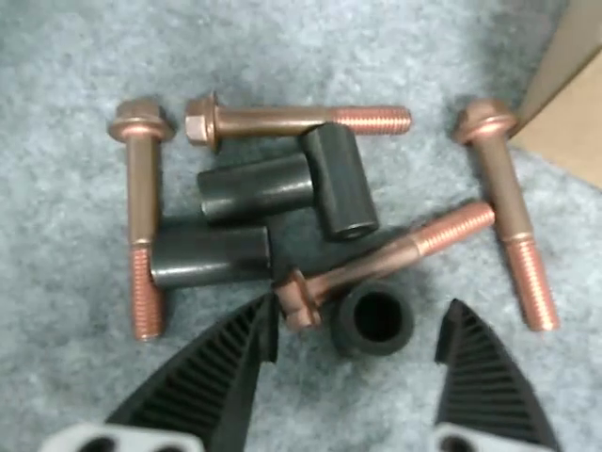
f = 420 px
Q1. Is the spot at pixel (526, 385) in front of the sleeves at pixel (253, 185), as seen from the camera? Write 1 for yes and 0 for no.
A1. 1

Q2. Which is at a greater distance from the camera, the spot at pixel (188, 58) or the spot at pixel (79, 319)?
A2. The spot at pixel (188, 58) is deeper.

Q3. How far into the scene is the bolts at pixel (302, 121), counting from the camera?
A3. Around 14.0 cm.

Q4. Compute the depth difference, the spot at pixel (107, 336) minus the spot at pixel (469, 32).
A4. Approximately -3.2 cm.

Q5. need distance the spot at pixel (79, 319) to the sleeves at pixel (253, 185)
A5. Looks like 6.7 cm.

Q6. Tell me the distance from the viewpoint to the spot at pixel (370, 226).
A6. The camera is 12.8 cm from the spot at pixel (370, 226).

